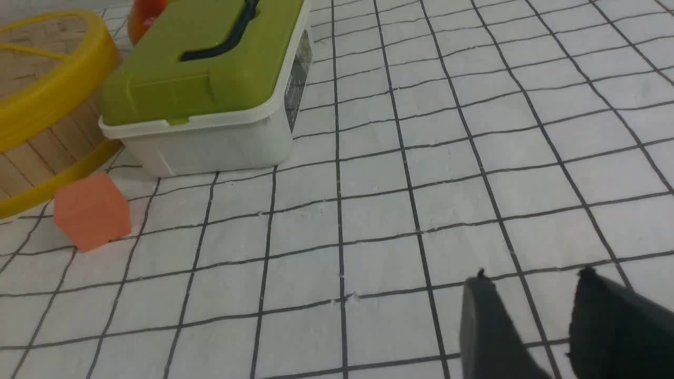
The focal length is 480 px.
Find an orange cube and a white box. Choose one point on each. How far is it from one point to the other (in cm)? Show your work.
Orange cube: pixel (91, 210), depth ≈ 33.2 cm
White box: pixel (210, 142), depth ≈ 35.3 cm
Offset in the image plane ≈ 9.1 cm
Depth offset = 35.3 - 33.2 = 2.1 cm
Straight-line distance = sqrt(offset in the image plane^2 + depth offset^2) = sqrt(9.1^2 + 2.1^2) = 9.3 cm
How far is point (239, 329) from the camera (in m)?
0.283
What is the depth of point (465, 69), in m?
0.424
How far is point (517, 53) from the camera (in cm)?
42.5
